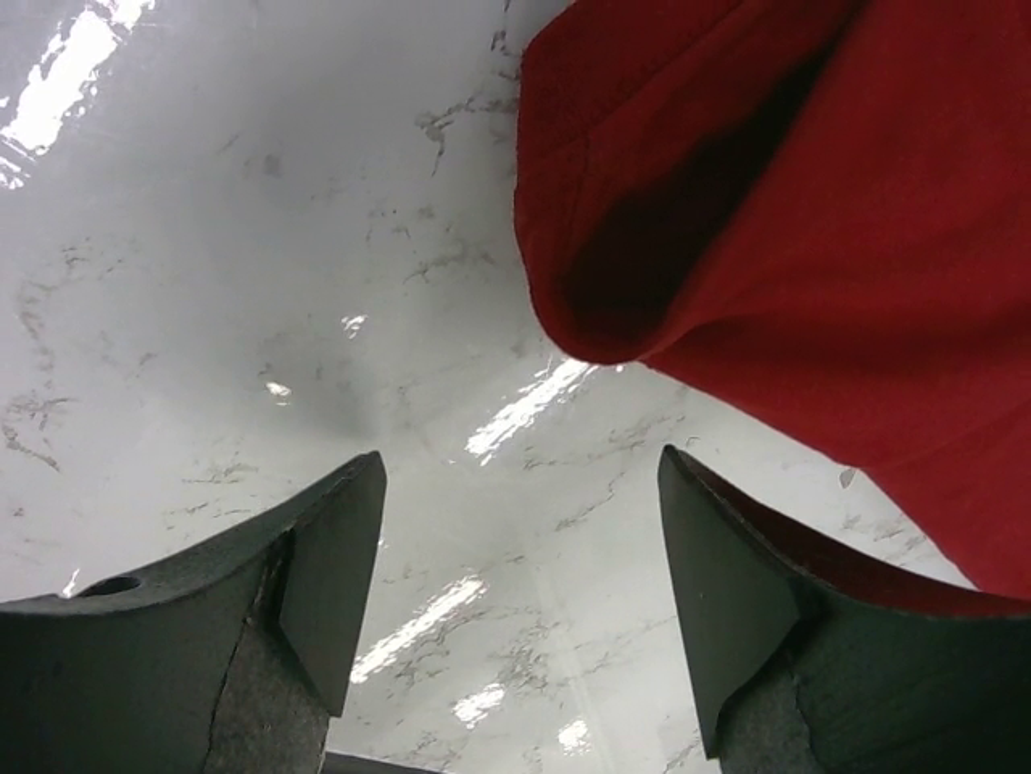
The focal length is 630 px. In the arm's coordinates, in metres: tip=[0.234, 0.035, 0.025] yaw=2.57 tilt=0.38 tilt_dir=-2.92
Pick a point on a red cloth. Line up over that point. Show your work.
Red cloth: at (804, 210)
Where the gripper would land: (497, 417)
Offset right in the image: about 0.063 m
Offset up in the image: about 0.056 m
Image right, in the arm's axes = (cos(yaw), sin(yaw)) = (cos(2.57), sin(2.57)) = (-0.841, 0.541)
Image up, in the arm's axes = (-sin(yaw), cos(yaw)) = (-0.541, -0.841)
Move = offset right * image right + offset up * image up = 0.063 * (-0.841, 0.541) + 0.056 * (-0.541, -0.841) = (-0.083, -0.013) m
New position = tip + move = (0.234, 0.035) + (-0.083, -0.013) = (0.151, 0.022) m
Distance to move = sqrt((-0.083)^2 + (-0.013)^2) = 0.084 m
Lined up to begin with (within 0.02 m)? 0.084 >= 0.02, so no
